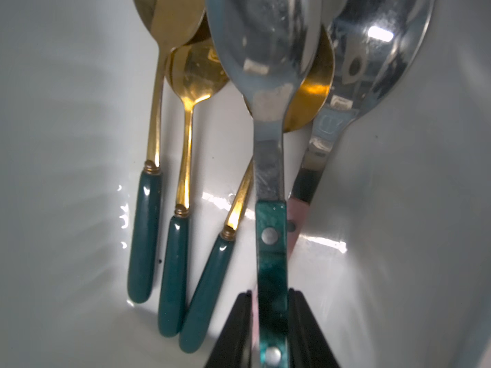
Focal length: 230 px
For the TCP to aim directly at the box at (38, 98), the required in-plane correction is 85 mm to the left and 70 mm up.
Relative to the jaws and in their own frame, the pink-handled spoon at (377, 44) is 47 mm to the right, 87 mm up and 45 mm forward.
Measured along the approach axis, the fingertips are short of the box at (38, 98) by 26 mm.
